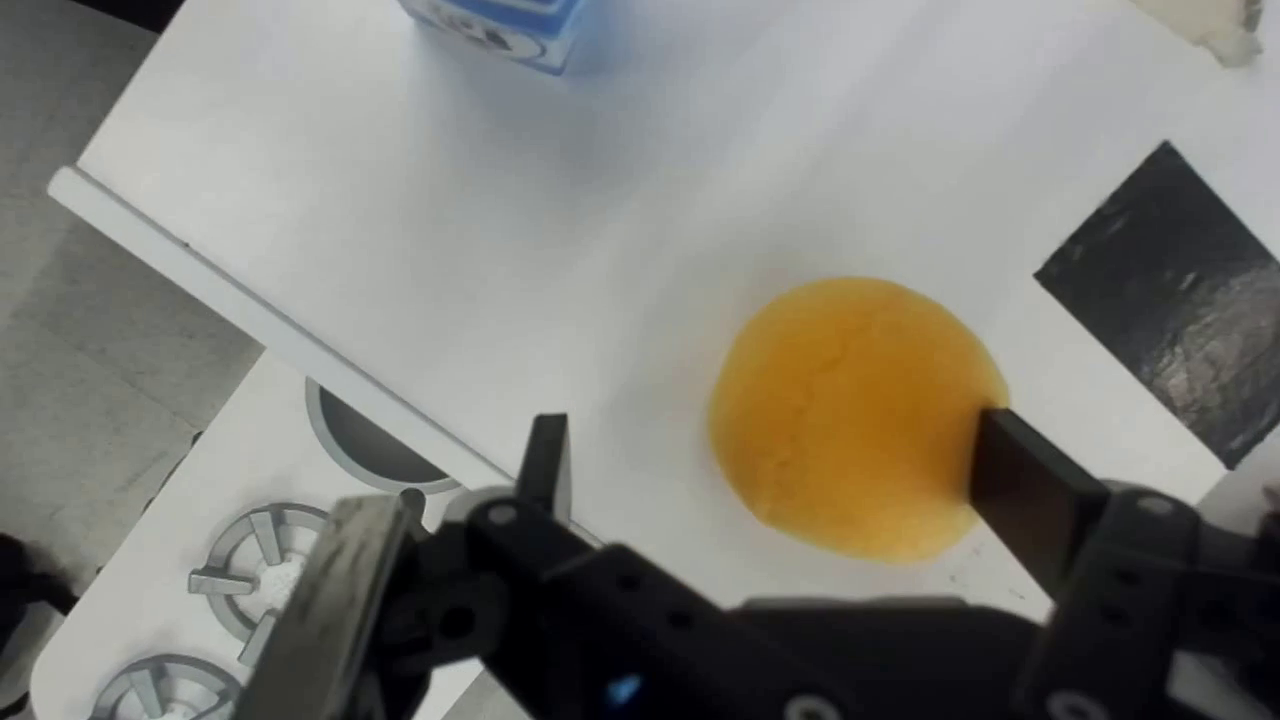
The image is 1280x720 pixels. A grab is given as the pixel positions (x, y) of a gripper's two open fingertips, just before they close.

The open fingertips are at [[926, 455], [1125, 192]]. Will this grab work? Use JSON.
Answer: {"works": false, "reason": "finger_hits_object"}

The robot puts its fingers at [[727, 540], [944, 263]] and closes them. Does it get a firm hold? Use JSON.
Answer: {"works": true}

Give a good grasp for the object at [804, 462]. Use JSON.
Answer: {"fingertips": [[731, 544], [940, 259]]}

